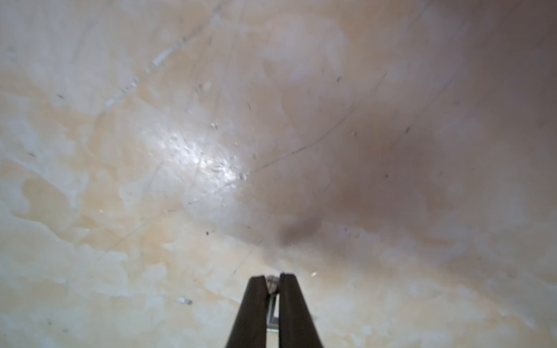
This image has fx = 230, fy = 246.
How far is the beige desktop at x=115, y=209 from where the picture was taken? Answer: 111 mm or so.
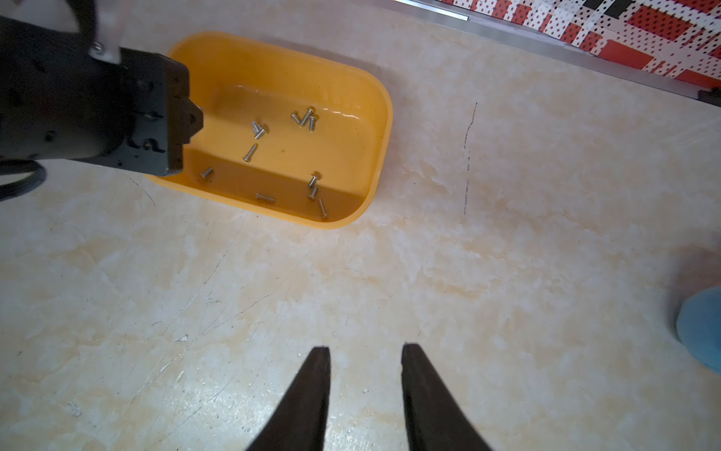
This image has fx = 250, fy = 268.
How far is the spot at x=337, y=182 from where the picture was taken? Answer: 309 mm or so.
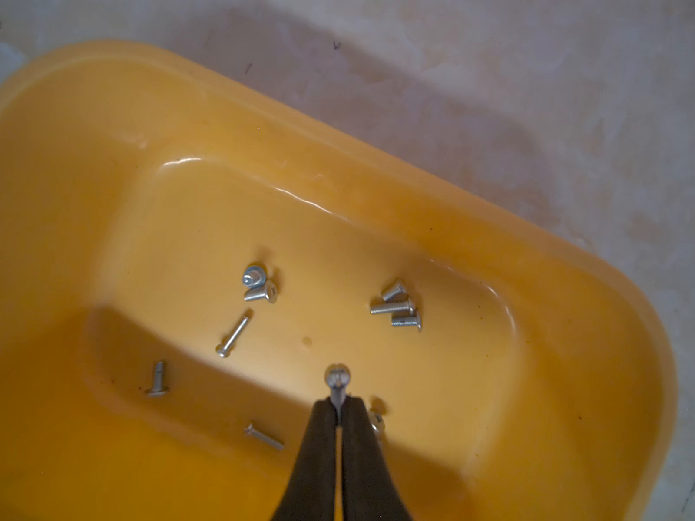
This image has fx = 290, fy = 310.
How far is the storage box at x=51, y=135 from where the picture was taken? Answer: 99 mm or so.
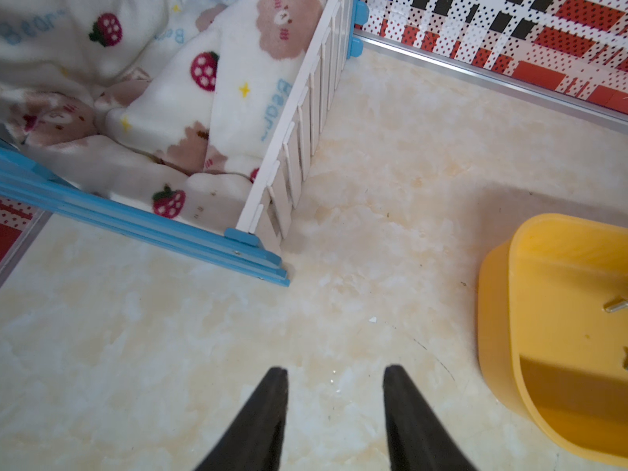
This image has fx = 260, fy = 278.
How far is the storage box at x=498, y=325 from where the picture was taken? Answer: 199 mm or so.
